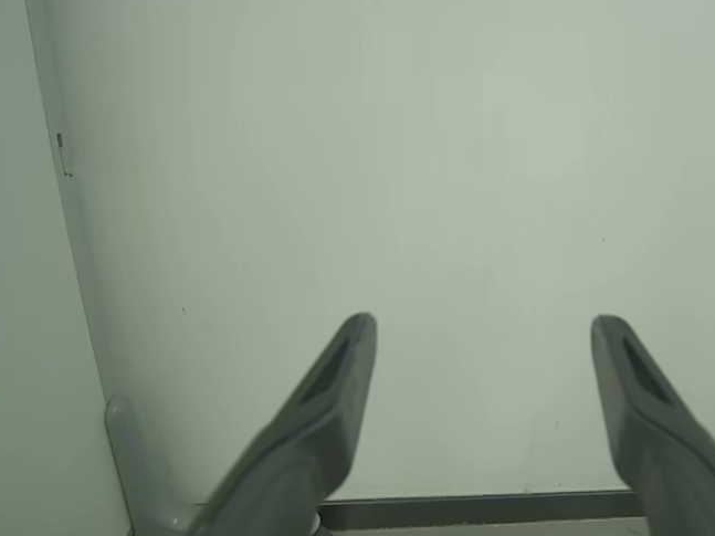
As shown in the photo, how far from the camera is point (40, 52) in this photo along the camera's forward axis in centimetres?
52.5

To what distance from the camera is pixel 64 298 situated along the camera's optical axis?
565mm

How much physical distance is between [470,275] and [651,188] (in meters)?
0.225

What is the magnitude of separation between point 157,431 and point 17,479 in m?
0.215

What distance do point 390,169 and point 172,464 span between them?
1.540 feet

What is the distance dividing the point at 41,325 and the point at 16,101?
7.40 inches

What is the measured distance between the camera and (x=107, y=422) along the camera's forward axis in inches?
24.84

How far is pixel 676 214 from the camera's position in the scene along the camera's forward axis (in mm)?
543

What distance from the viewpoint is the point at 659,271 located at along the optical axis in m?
0.568

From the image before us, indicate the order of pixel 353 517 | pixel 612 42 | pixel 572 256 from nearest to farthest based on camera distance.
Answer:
pixel 612 42
pixel 572 256
pixel 353 517

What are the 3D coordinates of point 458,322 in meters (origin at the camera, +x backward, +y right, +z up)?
(-0.615, 0.121, -0.063)

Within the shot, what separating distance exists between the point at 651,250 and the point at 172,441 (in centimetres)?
63.0

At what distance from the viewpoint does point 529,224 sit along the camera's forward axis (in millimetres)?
565

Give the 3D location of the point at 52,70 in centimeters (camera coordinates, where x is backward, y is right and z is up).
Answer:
(-54.2, -26.3, 17.3)

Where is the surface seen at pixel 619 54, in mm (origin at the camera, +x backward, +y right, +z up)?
(-495, 258, 216)

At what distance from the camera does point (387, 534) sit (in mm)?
720

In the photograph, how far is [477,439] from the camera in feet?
2.216

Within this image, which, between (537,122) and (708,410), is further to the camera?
(708,410)

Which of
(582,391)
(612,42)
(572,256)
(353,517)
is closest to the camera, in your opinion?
(612,42)

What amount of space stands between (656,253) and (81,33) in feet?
2.024

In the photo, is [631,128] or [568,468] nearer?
[631,128]

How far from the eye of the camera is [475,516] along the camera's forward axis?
0.717m

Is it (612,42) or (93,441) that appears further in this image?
(93,441)
